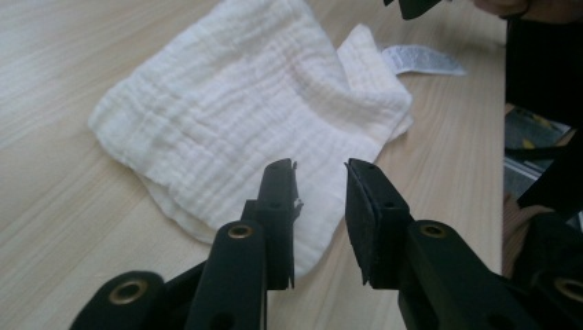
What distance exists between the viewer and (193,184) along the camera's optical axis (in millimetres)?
140

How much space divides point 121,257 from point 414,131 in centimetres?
20.4

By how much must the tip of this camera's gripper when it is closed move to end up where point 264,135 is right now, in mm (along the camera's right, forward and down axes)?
(-25, 55, -24)

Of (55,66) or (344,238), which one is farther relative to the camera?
(55,66)

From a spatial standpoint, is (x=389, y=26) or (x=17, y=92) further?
(x=389, y=26)

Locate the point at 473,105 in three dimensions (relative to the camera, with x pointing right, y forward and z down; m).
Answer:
(0.160, 0.261, -0.053)

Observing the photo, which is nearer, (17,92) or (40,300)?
(40,300)

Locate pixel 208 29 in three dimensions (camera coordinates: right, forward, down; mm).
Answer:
(-47, 167, -76)

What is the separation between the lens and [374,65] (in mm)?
236

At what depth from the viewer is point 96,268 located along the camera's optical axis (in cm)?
13.1

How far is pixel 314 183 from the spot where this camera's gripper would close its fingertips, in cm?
5.8

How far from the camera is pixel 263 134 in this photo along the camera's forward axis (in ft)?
0.55

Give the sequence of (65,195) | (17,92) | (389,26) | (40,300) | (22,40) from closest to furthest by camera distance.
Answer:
(40,300)
(65,195)
(17,92)
(22,40)
(389,26)

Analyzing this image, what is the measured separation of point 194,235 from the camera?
142mm

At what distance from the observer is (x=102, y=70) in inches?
7.73

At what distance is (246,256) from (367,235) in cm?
3.5

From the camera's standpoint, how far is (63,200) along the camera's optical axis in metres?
0.14

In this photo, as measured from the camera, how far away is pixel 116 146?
0.505 feet

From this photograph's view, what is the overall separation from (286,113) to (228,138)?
46 mm

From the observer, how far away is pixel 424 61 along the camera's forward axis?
28.7 cm

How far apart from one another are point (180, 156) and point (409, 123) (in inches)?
6.32

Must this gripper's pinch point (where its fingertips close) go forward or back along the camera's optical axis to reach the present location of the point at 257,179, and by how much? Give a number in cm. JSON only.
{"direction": "forward", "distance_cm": 4.5}

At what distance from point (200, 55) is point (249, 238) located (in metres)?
0.13

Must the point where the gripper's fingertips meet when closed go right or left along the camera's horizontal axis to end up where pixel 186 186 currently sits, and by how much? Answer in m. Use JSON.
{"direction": "left", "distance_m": 0.059}

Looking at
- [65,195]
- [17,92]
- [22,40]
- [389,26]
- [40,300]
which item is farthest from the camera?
[389,26]

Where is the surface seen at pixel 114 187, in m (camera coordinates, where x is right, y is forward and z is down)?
(-0.091, 0.153, 0.012)

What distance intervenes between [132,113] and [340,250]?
0.13 m
